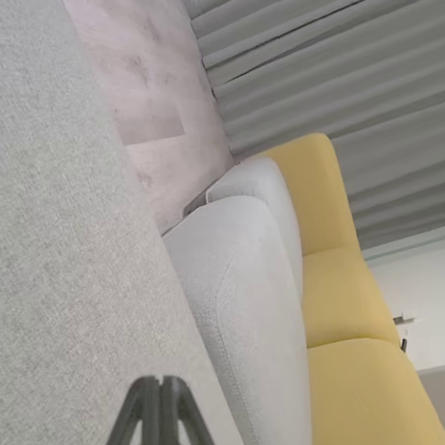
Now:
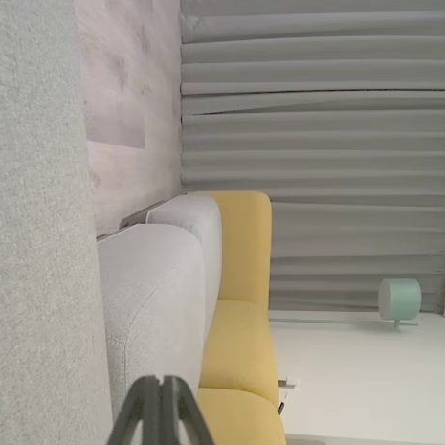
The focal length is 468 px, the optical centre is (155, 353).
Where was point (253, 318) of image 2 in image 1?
[347, 262]
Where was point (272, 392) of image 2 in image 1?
[389, 332]
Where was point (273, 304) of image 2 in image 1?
[365, 242]
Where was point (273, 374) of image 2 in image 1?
[385, 314]
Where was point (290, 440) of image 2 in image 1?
[423, 376]
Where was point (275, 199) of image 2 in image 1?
[335, 135]
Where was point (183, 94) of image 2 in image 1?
[206, 67]
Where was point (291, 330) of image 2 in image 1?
[392, 263]
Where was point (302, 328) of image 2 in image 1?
[404, 257]
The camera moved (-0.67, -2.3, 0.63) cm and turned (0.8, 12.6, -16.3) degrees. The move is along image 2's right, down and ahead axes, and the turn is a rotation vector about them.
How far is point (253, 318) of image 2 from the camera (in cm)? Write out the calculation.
Same point in image 1: (347, 262)
Lens distortion: small
Without the rotation = (347, 262) rotated by (-0.8, -12.6, 16.3) degrees = (251, 314)
Disparity in y = 314 - 318 = -4 px, too small to triangulate
Depth ~ 254.4 cm
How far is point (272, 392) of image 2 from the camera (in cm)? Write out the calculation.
Same point in image 1: (389, 332)
Lens distortion: small
Without the rotation = (389, 332) rotated by (-0.8, -12.6, 16.3) degrees = (269, 387)
Disparity in y = 387 - 392 = -5 px, too small to triangulate
Depth ~ 183.6 cm
